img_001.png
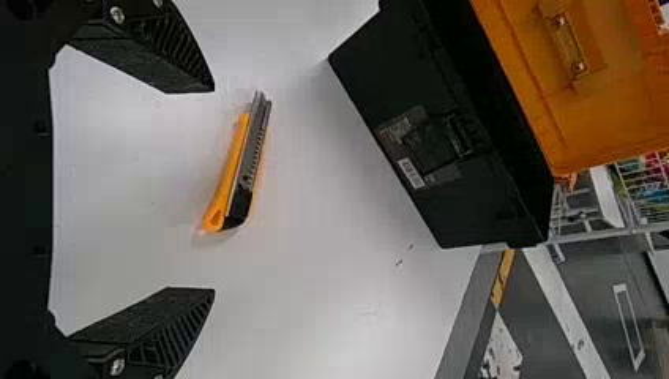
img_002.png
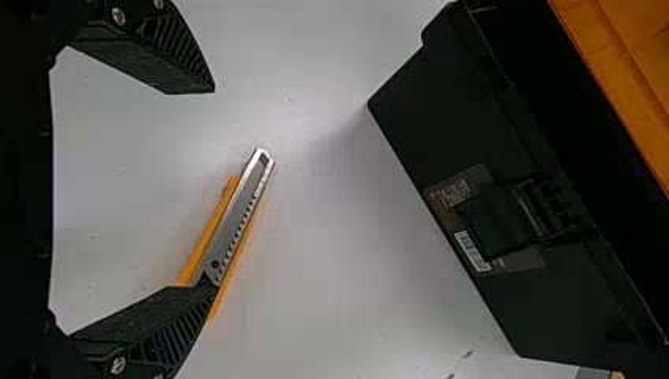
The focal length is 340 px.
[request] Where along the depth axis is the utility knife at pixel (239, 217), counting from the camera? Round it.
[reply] 25 centimetres.
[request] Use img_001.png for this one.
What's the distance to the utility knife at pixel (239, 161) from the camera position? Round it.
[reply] 31 centimetres.
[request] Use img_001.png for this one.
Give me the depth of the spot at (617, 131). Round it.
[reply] 51 centimetres.
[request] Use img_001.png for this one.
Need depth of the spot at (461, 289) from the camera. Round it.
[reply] 54 centimetres.
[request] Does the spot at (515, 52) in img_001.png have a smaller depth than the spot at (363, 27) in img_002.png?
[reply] No.
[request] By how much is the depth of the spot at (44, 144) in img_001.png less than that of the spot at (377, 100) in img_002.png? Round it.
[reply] 27 centimetres.
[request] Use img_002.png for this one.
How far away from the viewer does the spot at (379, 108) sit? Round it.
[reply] 37 centimetres.
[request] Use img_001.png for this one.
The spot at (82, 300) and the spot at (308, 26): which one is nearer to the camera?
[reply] The spot at (82, 300).
